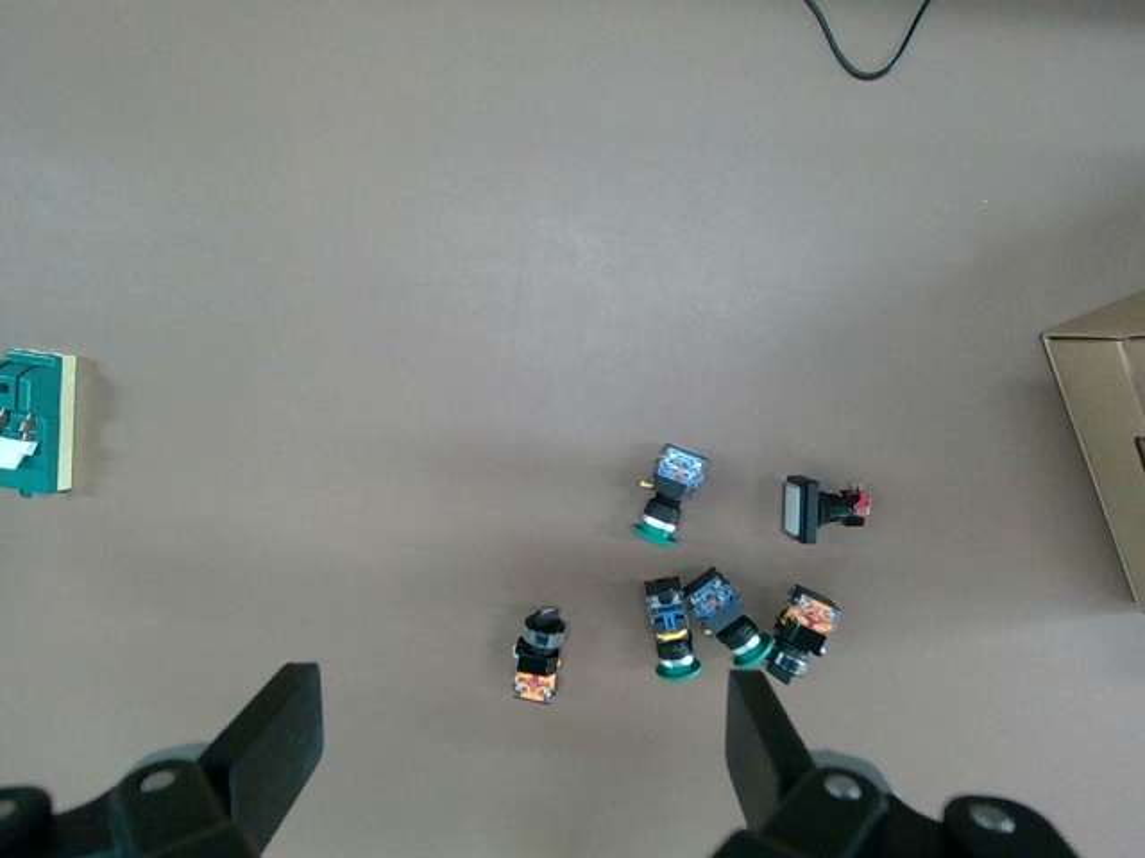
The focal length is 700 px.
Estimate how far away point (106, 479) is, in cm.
60.7
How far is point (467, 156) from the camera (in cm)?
55.5
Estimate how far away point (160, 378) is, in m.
0.593
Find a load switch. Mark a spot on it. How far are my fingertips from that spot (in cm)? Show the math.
Where the fingertips would meet: at (531, 683), depth ≈ 16.4 cm
Load switch: at (38, 422), depth ≈ 56.9 cm
Ahead = object depth − fingertip depth = 56.9 − 16.4 = 40.5 cm
Right of the fingertips ≈ -43.7 cm
Down from the fingertips ≈ -6.7 cm
Straight-line distance = √(ahead² + right² + down²) = √(40.5² + (-43.7)² + (-6.7)²) = 60.0 cm
